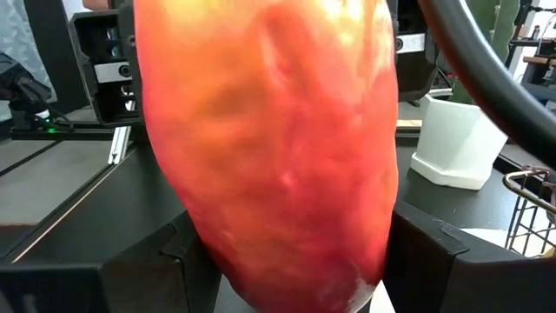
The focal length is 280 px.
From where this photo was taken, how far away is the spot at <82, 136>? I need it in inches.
24
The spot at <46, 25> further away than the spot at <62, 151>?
Yes
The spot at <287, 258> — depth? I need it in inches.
3
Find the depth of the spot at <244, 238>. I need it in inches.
3
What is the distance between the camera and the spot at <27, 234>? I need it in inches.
13
